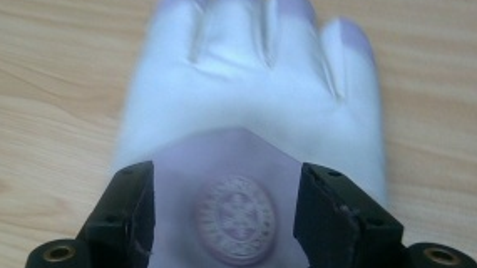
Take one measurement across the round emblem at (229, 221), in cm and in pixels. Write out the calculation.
True size ≈ 2.1 cm
Edges: (196, 221), (275, 221)
Size in pixels = 275 - 196 = 79 px
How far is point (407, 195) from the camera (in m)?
0.150
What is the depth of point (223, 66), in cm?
14.2
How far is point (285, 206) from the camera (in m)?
0.102
